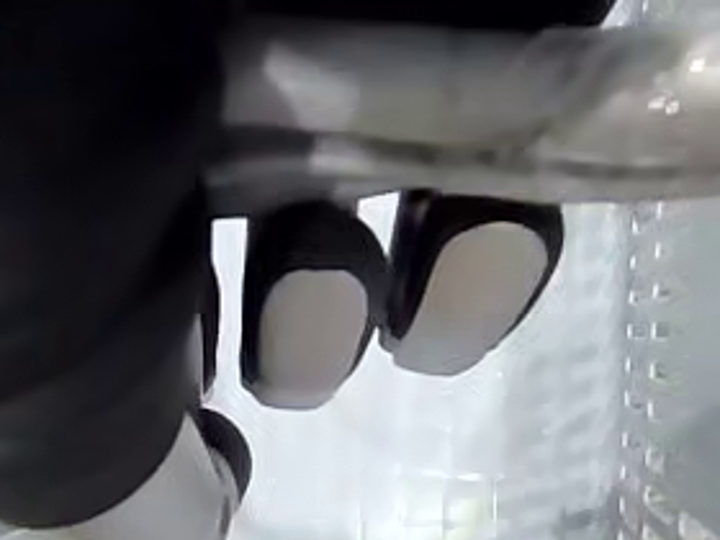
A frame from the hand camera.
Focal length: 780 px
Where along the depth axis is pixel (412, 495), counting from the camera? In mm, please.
357 mm
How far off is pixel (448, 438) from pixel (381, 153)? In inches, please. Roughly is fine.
12 in
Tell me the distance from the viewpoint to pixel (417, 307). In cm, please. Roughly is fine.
10 cm
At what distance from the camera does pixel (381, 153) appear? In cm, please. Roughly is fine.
7 cm
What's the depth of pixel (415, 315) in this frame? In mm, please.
101 mm
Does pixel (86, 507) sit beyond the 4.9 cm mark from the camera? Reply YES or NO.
YES
